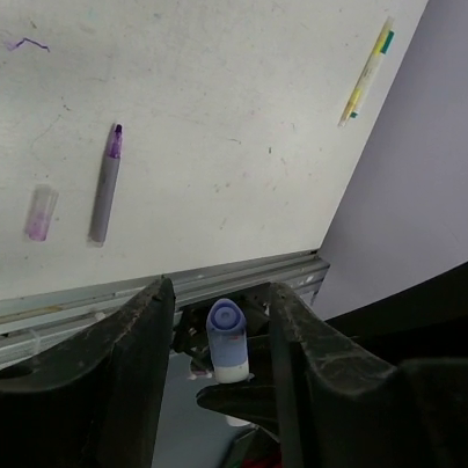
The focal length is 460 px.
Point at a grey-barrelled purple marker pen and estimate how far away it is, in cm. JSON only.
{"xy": [111, 161], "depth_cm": 35.5}
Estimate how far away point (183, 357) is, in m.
0.611
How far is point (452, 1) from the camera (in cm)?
69.5
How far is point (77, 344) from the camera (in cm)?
9.1
